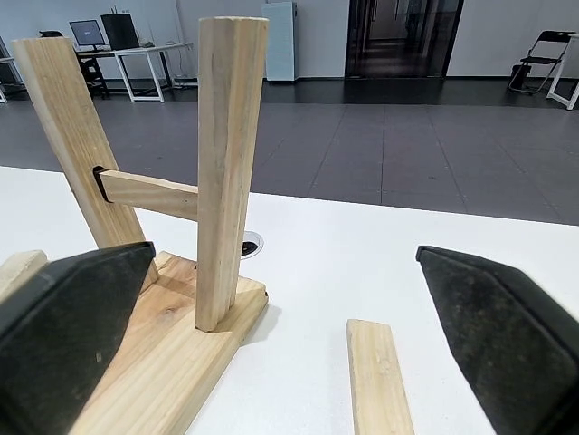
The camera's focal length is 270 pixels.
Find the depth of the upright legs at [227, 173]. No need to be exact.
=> Roughly 15 cm.
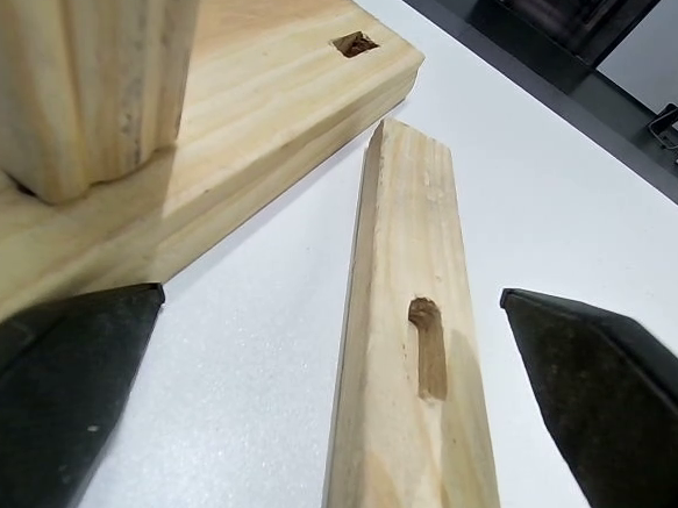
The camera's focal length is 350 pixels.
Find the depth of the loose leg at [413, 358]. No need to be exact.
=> Roughly 10 cm.
